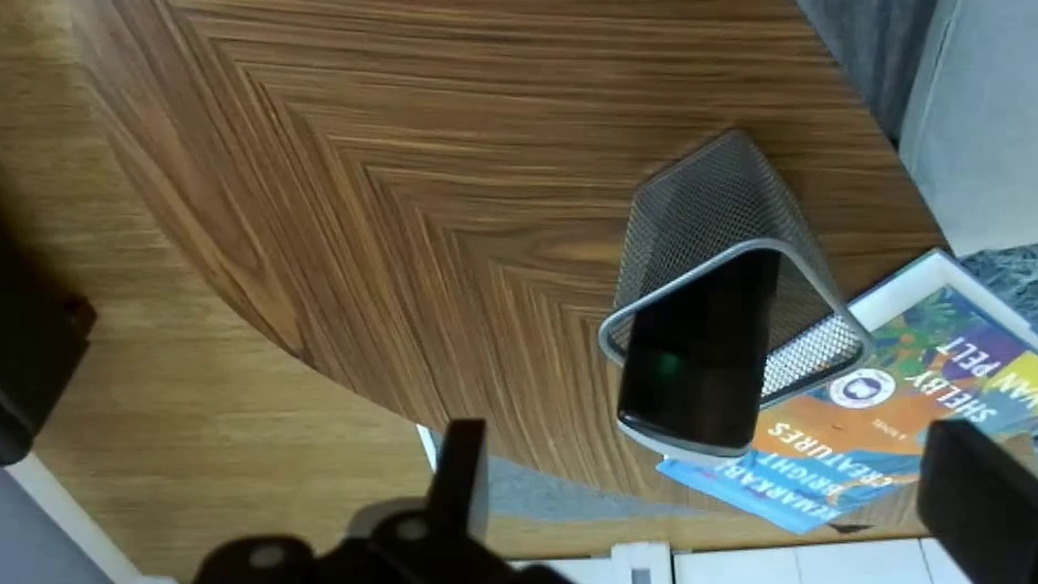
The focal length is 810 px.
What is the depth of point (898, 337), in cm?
45.9
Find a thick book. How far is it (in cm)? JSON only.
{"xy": [961, 364], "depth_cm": 46.8}
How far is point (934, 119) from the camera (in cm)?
80.7
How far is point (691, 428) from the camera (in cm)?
34.1
